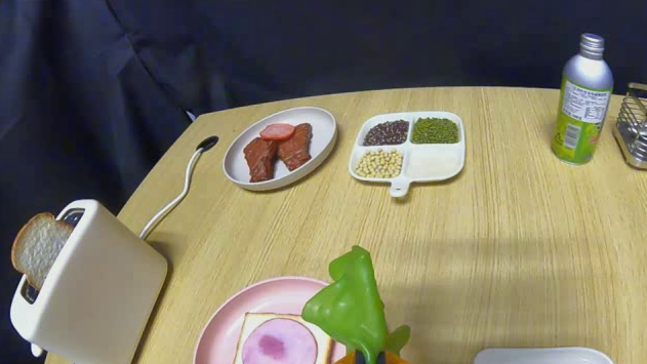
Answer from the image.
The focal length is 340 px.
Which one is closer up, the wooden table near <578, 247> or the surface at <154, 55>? Looking at the wooden table near <578, 247> and the surface at <154, 55>, what sits nearer the lens is the wooden table near <578, 247>.
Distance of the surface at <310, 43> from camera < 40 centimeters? No.
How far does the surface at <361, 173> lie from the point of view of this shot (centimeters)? From where the picture was taken, the surface at <361, 173> is about 45.7 centimeters away.
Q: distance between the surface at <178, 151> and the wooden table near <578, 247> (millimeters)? The wooden table near <578, 247> lies at a distance from the surface at <178, 151> of about 803 millimeters.
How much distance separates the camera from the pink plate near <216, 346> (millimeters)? The pink plate near <216, 346> sits 316 millimeters from the camera.
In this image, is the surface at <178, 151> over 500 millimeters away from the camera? Yes.
